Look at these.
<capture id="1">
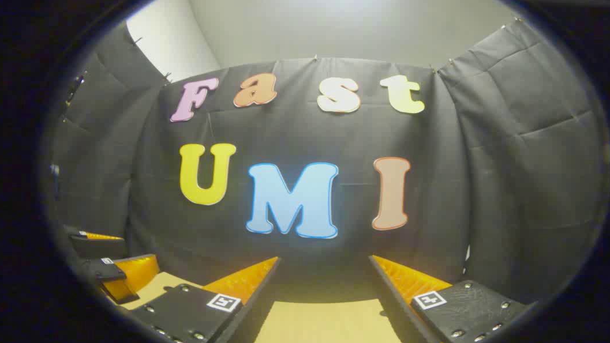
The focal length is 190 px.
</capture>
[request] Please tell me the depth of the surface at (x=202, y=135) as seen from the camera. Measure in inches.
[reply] 28.9
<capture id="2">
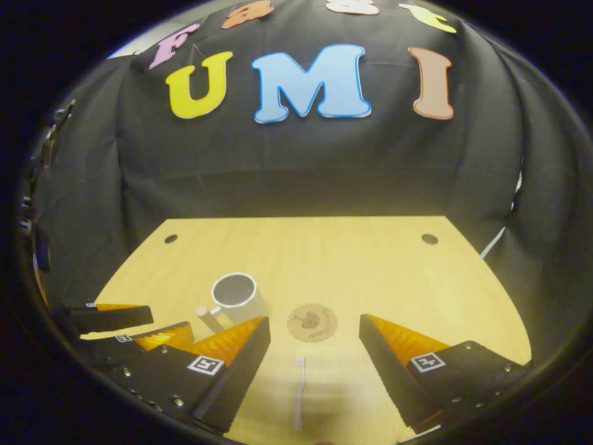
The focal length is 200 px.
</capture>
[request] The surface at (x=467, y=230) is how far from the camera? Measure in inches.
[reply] 23.4
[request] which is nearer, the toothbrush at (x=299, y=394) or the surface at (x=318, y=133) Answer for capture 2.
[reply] toothbrush at (x=299, y=394)
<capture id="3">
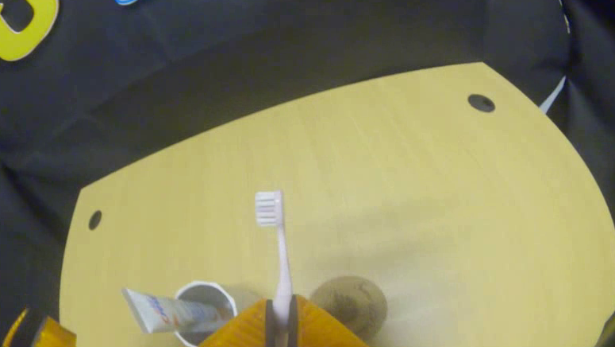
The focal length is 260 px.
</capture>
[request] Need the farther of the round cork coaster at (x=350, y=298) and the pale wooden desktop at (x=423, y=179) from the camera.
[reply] pale wooden desktop
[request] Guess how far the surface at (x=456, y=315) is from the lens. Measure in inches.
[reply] 8.3
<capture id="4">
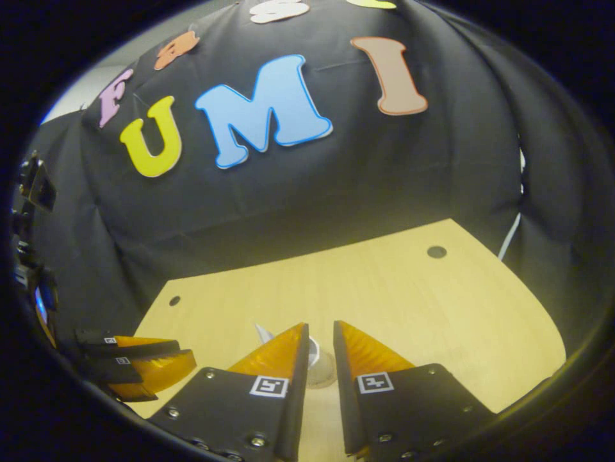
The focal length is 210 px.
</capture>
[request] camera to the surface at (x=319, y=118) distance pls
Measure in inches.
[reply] 17.9
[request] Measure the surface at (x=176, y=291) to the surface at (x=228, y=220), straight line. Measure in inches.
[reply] 16.4
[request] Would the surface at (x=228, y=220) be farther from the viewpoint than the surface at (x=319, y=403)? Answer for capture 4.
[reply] yes
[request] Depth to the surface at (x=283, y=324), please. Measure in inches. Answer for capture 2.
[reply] 12.2
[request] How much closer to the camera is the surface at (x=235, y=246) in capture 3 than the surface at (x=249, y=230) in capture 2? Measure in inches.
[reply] 12.6
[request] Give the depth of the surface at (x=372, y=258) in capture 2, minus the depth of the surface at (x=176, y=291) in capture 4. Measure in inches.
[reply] -9.5
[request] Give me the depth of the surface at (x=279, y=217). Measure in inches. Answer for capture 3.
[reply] 5.7
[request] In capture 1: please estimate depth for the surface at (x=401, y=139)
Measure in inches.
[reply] 24.6
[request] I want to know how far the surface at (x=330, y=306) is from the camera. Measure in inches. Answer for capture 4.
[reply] 16.8
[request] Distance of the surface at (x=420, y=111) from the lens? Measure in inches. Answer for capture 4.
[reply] 16.5
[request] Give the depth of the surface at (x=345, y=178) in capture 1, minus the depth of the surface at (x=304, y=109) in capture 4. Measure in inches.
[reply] 6.9
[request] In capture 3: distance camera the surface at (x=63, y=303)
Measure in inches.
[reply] 13.0
